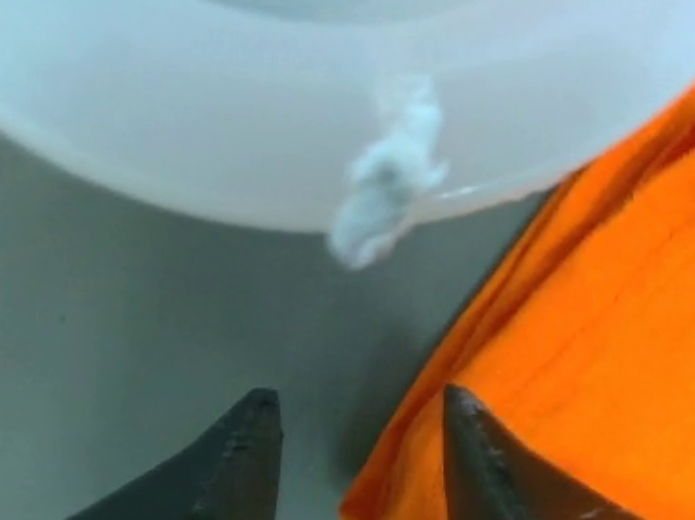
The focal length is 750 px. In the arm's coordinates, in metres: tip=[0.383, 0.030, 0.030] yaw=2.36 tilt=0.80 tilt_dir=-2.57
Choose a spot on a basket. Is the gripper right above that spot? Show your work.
Basket: pixel (114, 79)
Where the gripper would land: (346, 393)
Error right in the picture ≈ -0.034 m
Error up in the picture ≈ 0.043 m
Picture right, in the arm's axes = (cos(yaw), sin(yaw)) = (cos(2.36), sin(2.36)) = (-0.710, 0.704)
Picture up, in the arm's axes = (-sin(yaw), cos(yaw)) = (-0.704, -0.710)
Move = error right * picture right + error up * picture up = -0.034 * (-0.710, 0.704) + 0.043 * (-0.704, -0.710) = (-0.006, -0.054) m
New position = tip + move = (0.383, 0.030) + (-0.006, -0.054) = (0.377, -0.024) m
Distance to move = sqrt((-0.006)^2 + (-0.054)^2) = 0.054 m
Lined up (within 0.02 m)? 0.054 >= 0.02, so no
